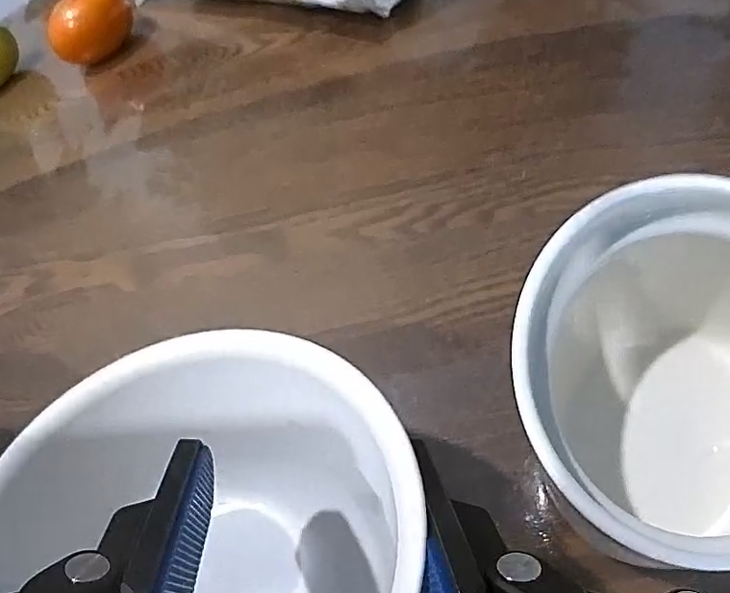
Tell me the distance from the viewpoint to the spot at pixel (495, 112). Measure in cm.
23 cm

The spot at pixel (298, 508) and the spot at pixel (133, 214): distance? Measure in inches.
7 in

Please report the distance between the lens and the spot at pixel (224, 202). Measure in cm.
24 cm

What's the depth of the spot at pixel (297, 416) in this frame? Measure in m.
0.13 m

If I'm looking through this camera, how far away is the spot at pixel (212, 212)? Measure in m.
0.24 m

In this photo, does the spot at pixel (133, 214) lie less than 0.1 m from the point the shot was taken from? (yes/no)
no

